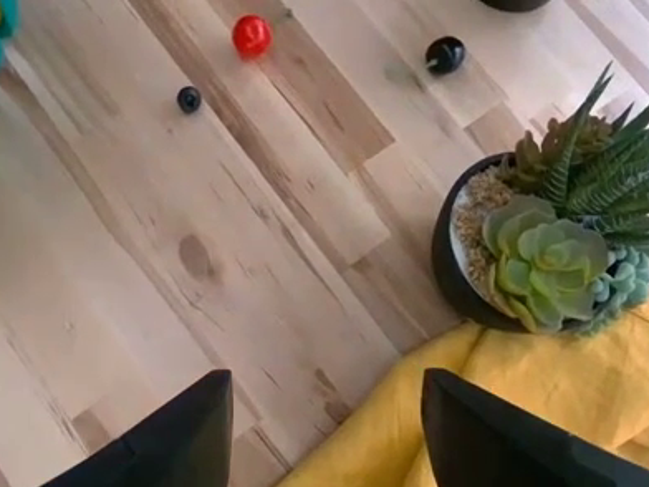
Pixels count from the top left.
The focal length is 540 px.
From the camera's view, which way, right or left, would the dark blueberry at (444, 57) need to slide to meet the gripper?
Left.
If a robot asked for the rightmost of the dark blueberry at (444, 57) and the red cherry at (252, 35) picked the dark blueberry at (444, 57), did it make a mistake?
No.
